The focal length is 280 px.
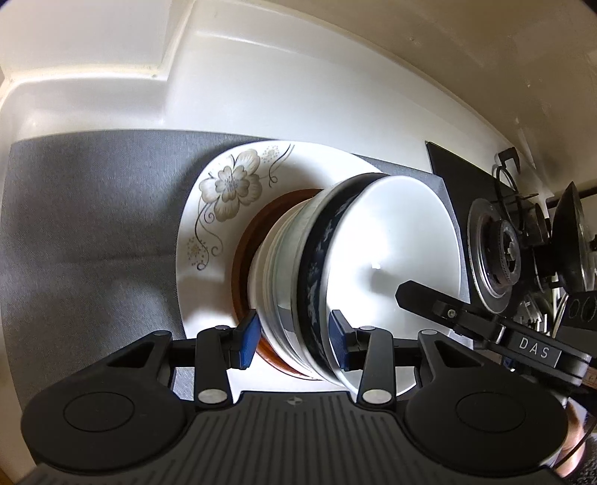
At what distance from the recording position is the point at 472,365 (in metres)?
0.070

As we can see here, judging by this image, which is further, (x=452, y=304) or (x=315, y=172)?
(x=315, y=172)

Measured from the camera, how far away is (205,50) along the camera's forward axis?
0.237 metres

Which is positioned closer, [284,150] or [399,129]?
[284,150]

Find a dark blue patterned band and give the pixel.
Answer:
(317, 238)

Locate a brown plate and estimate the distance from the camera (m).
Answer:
[243, 257], 0.191 m

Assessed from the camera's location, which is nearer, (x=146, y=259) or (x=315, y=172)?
(x=146, y=259)

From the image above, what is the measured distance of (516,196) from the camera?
559 millimetres

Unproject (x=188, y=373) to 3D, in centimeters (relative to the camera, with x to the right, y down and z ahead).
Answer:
(-7.7, 8.5, 17.1)

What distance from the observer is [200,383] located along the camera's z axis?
67mm

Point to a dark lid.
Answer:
(571, 238)

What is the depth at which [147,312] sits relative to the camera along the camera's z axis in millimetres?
173

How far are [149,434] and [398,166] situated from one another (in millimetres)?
347

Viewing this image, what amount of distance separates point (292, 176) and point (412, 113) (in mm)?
297

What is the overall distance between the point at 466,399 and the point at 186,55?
307mm

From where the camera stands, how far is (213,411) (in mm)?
54

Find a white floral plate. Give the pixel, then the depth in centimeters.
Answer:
(231, 183), 19.1 centimeters

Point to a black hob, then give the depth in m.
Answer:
[443,168], 0.387 m

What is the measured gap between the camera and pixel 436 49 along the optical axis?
286mm

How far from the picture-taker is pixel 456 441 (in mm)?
39

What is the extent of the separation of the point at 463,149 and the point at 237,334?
0.528 meters

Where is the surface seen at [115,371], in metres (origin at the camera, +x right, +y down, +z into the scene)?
(-0.051, 0.034, 0.060)

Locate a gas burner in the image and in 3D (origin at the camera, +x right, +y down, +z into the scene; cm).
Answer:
(500,250), at (32.6, -0.1, 36.7)
